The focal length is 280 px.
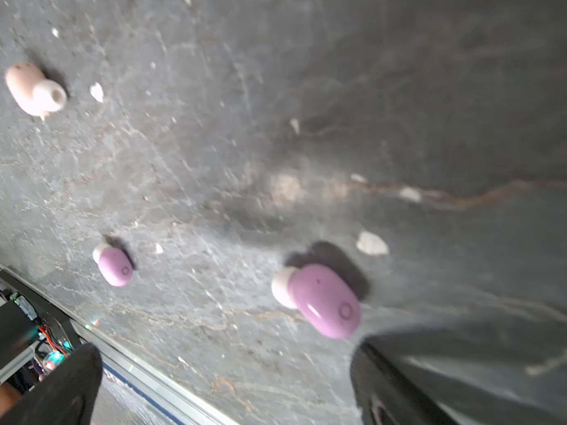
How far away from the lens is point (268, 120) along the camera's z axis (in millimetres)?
77

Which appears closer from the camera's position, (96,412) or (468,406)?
(468,406)

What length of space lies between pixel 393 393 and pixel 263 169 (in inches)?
2.66

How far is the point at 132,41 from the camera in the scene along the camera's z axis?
8.1 cm

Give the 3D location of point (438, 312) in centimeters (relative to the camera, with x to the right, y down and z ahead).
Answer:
(4.0, 2.5, 8.5)

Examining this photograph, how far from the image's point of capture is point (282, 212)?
0.295 feet

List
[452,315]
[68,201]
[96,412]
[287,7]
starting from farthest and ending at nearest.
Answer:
[96,412] > [68,201] > [452,315] > [287,7]

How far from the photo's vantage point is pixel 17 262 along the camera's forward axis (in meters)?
0.28

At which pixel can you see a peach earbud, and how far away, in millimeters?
(34, 90), 97 millimeters

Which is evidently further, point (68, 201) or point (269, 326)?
point (68, 201)

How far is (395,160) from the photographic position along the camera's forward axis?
0.07 meters

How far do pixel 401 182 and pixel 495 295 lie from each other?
0.03 metres

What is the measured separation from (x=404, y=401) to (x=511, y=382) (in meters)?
0.03

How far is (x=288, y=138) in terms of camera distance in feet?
0.25

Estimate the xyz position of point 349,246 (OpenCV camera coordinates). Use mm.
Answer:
(18, 9, 86)

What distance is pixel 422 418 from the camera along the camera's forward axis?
0.242ft

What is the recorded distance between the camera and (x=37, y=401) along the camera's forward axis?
0.190 ft

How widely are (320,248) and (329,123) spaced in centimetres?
3.7
